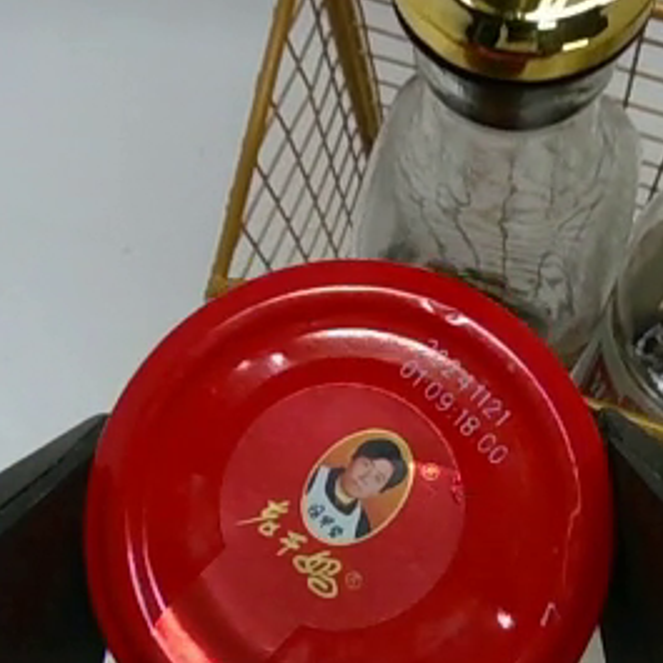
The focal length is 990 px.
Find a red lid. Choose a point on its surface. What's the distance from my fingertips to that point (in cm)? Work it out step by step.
Where the fingertips would meet: pixel (358, 433), depth ≈ 14.9 cm
Red lid: pixel (351, 484), depth ≈ 11.4 cm
Ahead = object depth - fingertip depth = 11.4 - 14.9 = -3.5 cm
Right of the fingertips ≈ 0.0 cm
Down from the fingertips ≈ 0.1 cm
Straight-line distance = √(ahead² + right² + down²) = √((-3.5)² + 0.0² + 0.1²) = 3.5 cm
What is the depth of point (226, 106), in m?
0.467
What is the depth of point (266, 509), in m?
0.113
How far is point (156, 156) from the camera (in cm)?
46.3
